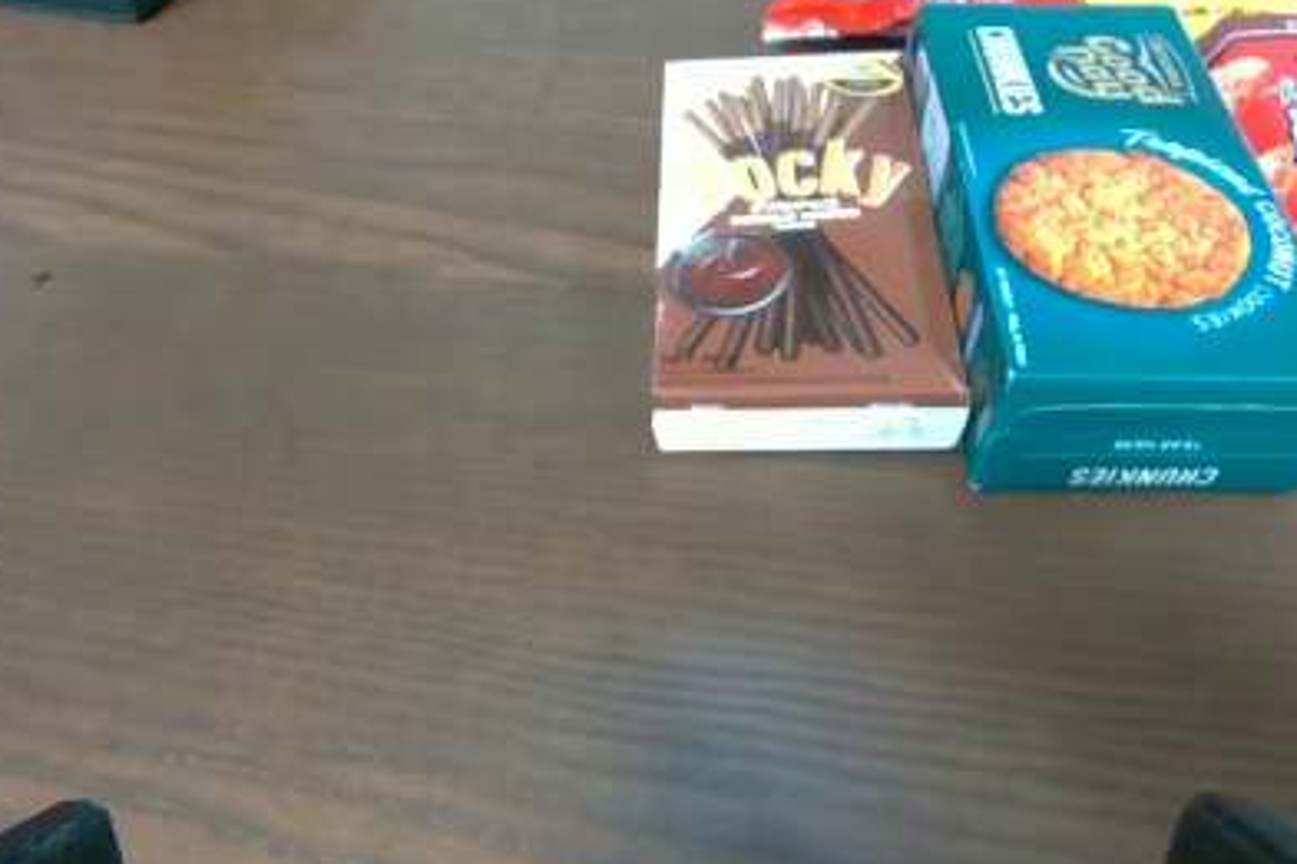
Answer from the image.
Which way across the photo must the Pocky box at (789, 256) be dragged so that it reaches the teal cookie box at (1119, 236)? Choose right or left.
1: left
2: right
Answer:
2
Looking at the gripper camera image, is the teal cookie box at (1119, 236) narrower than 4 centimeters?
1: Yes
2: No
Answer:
2
